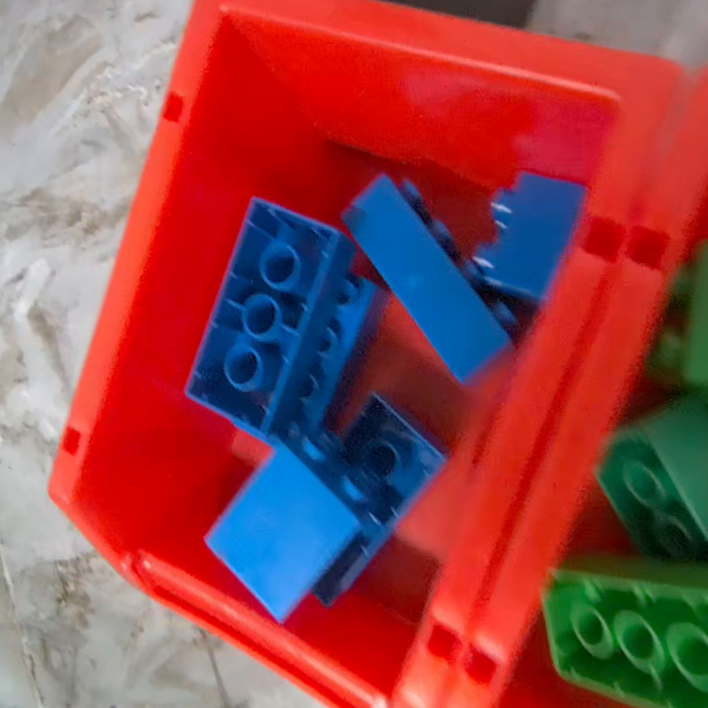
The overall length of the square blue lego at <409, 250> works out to sixty-four millimetres.
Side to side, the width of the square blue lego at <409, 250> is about twenty millimetres.
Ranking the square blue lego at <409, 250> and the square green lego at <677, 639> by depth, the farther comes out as the square blue lego.
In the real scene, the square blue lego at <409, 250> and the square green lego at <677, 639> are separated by one hundred twenty-two millimetres, point to point.
